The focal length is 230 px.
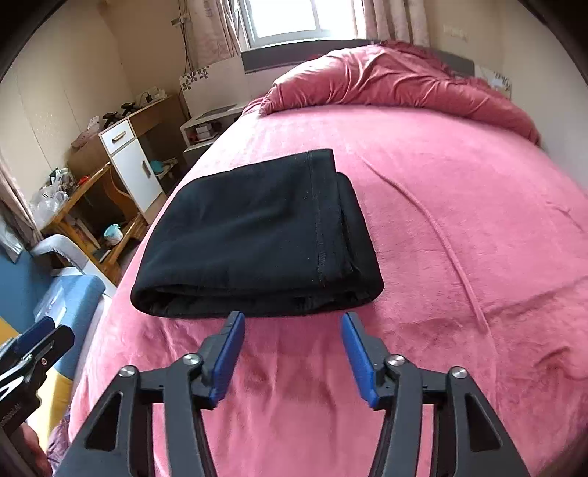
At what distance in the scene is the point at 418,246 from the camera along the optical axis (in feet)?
0.88

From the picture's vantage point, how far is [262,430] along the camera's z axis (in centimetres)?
16.8

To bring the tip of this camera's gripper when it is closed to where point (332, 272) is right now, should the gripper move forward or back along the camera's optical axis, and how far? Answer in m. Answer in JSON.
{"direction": "forward", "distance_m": 0.067}

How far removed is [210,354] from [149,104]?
2274mm

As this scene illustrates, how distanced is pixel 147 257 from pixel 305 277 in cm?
21.6

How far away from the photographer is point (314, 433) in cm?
16.1

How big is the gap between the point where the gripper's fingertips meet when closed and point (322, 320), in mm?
115

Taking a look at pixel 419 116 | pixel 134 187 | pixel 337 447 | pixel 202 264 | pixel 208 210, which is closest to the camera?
pixel 337 447

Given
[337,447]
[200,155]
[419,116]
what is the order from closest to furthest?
[337,447] < [419,116] < [200,155]

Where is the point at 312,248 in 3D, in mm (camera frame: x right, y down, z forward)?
(19, -7, 214)

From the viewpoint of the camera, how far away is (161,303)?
0.824ft

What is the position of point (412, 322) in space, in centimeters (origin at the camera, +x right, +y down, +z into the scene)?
(12.7, 7.1, 20.8)

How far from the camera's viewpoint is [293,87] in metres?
0.80

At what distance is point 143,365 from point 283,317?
198mm

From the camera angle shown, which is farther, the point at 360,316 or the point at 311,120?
the point at 311,120

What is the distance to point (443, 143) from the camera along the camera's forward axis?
0.49 m

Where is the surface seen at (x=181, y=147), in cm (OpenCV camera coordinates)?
(-103.9, -101.7, 176.0)

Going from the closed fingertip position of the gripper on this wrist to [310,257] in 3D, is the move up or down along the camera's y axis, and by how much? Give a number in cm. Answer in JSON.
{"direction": "up", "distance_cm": 3.5}

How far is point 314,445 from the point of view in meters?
0.15

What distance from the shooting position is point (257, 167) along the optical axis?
1.055 ft

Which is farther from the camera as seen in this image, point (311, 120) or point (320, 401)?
point (311, 120)

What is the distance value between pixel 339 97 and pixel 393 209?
31.66 inches

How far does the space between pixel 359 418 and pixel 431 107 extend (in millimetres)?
1200

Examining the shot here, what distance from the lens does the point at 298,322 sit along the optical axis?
0.24m

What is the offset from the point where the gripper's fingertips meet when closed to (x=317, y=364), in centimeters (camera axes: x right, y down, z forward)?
(2.4, 7.1, 7.7)

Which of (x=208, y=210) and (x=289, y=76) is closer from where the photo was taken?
(x=208, y=210)

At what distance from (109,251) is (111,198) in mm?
324
